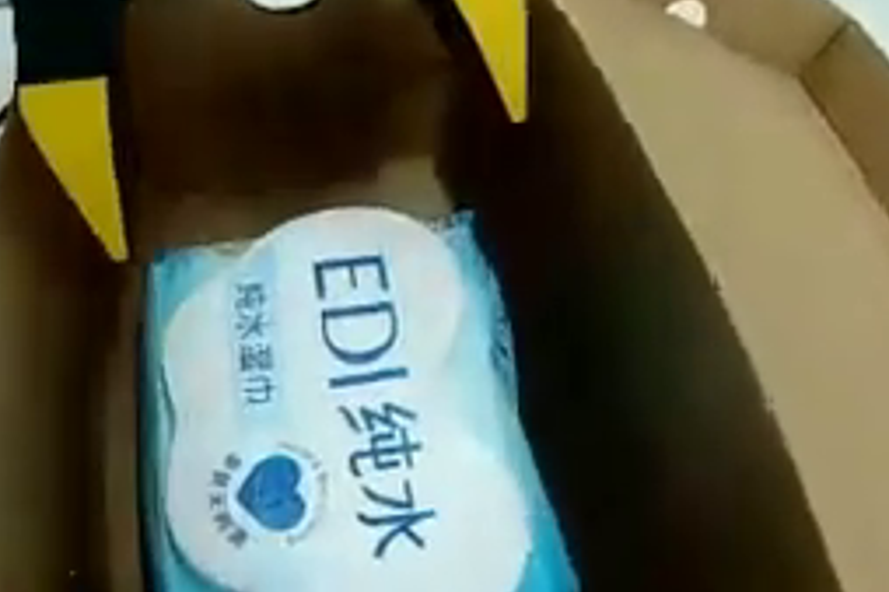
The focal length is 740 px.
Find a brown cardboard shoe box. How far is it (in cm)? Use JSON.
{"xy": [817, 415], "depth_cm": 13.1}
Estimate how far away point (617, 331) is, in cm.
17.8
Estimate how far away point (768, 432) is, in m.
0.125
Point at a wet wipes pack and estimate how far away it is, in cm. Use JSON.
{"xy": [365, 590], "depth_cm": 13.2}
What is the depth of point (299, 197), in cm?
26.1
